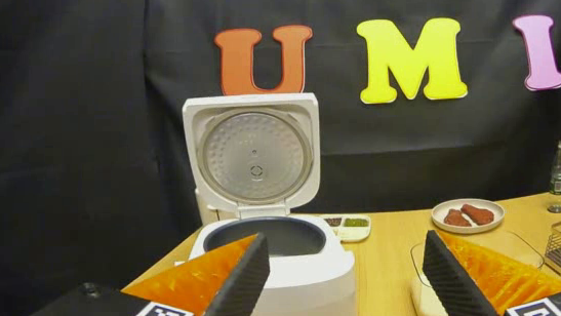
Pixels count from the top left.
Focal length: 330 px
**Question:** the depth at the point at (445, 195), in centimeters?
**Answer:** The camera is 93.6 cm from the point at (445, 195).

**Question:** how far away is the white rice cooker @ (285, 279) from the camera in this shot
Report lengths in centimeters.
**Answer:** The depth is 34.4 cm.

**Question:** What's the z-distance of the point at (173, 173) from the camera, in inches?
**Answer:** Approximately 42.4 in.

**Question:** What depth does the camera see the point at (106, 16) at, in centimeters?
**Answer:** The camera is 79.7 cm from the point at (106, 16).

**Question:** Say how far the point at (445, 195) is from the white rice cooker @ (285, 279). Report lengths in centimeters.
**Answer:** Around 78.2 cm.

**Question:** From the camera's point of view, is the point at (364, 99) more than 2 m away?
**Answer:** no

